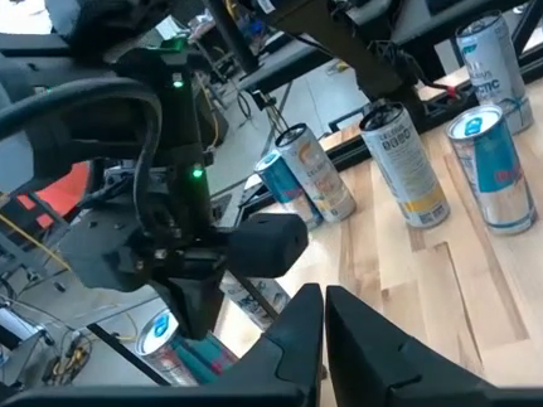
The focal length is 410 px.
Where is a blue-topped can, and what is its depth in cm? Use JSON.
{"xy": [479, 134], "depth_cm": 37.6}
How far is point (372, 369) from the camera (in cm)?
6.5
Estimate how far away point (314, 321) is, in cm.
8.0
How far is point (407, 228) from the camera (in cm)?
54.3
